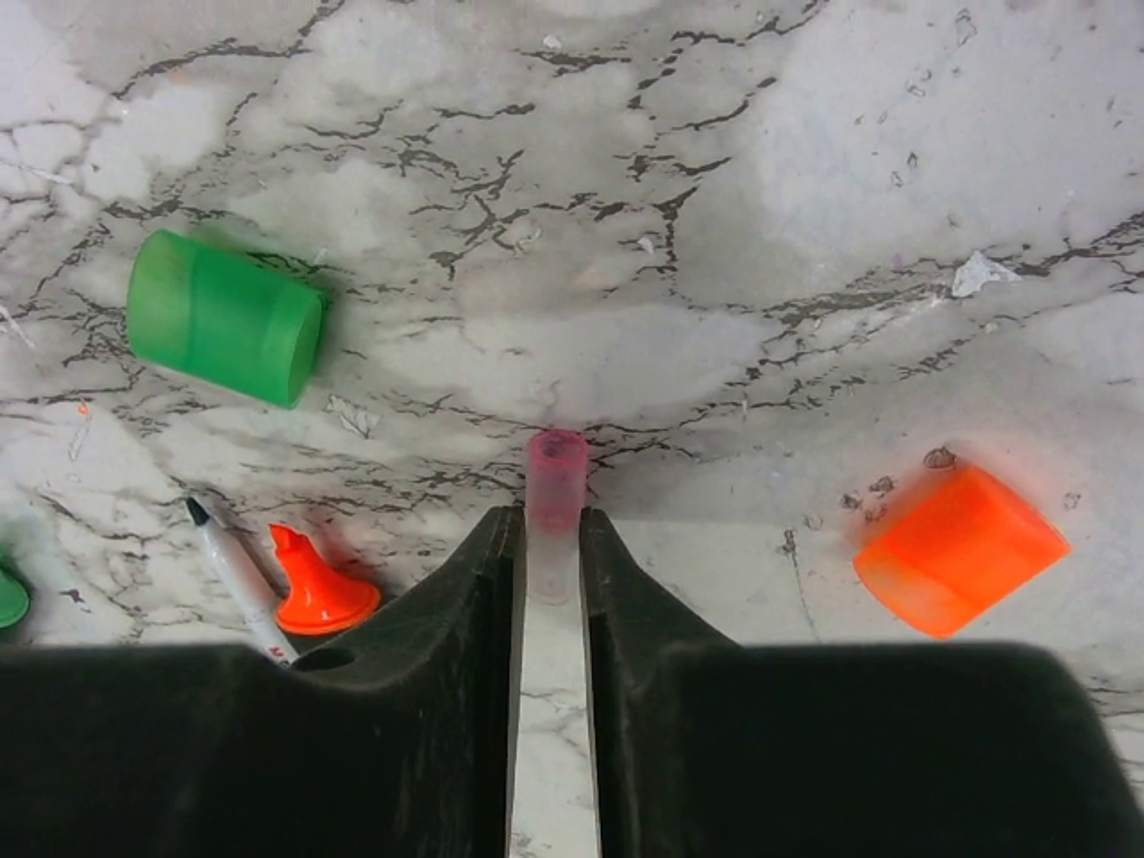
1. Tell me how wide the orange cap at x=957, y=547 is.
I'd put it at 33 mm.
2. How far is the pale pink cap at x=555, y=460 to the orange cap at x=957, y=547?
Around 81 mm.
